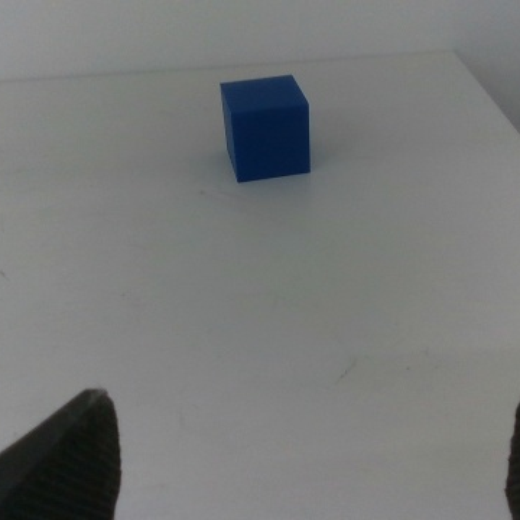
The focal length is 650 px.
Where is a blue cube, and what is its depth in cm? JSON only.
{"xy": [267, 130], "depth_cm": 42.8}
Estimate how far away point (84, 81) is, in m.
0.610
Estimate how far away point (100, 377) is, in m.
0.310
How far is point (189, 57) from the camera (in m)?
0.616
